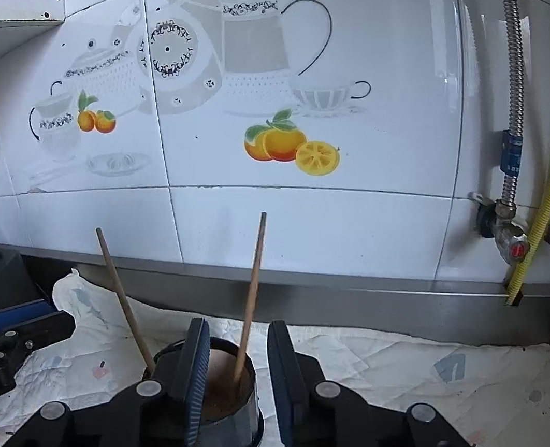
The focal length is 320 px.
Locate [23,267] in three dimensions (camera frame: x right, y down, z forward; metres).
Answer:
(-0.400, 0.065, 0.389)

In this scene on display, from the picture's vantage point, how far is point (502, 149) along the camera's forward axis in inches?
10.61

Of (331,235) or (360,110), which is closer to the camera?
(360,110)

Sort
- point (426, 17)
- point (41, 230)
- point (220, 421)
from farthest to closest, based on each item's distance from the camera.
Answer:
point (41, 230) → point (426, 17) → point (220, 421)

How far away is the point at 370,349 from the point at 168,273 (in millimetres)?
279

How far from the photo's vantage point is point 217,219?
0.381 m

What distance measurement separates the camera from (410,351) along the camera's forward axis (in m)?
0.353

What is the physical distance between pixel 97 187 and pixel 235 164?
0.675 feet

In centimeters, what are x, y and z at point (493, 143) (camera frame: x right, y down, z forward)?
(24.1, -9.0, 28.1)

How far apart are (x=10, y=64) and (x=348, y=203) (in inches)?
20.94

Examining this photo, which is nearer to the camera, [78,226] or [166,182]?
[166,182]

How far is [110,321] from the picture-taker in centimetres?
43.7

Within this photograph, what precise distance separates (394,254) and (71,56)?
0.475m

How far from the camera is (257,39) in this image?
28.2cm

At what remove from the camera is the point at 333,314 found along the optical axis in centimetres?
37.7

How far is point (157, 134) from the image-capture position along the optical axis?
344 mm

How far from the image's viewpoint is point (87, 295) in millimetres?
434

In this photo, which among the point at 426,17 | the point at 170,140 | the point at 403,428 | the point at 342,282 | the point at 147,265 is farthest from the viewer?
the point at 147,265

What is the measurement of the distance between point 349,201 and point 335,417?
29.4cm

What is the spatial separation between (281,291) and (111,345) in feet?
0.898

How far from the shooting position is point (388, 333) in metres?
0.370

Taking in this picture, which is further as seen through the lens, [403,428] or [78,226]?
[78,226]

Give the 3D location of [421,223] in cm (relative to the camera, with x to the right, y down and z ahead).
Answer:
(16.8, -0.2, 33.8)
